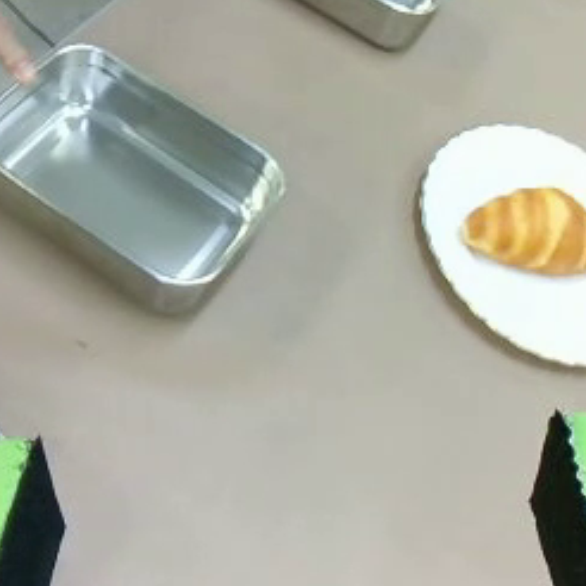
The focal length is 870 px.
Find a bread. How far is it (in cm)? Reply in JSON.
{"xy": [544, 232], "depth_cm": 61.1}
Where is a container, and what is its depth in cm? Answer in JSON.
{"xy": [91, 237], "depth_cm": 50.9}
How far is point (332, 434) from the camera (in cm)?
52.7
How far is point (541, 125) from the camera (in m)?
0.745
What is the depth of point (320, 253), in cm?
60.4
